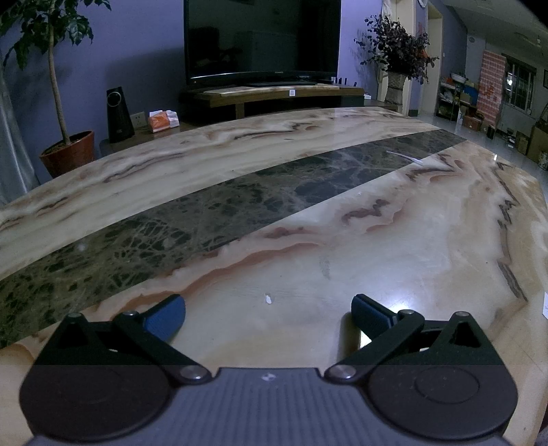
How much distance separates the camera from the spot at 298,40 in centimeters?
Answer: 117.2
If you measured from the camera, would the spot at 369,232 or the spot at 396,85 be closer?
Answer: spot at 369,232
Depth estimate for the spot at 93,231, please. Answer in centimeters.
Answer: 22.6
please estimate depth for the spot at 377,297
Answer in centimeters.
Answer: 16.2
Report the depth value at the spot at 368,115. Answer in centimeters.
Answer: 67.0
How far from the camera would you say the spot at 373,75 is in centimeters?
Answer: 209.1
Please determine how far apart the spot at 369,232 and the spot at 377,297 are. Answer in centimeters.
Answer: 7.7
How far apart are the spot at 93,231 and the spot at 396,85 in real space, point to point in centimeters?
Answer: 256.2
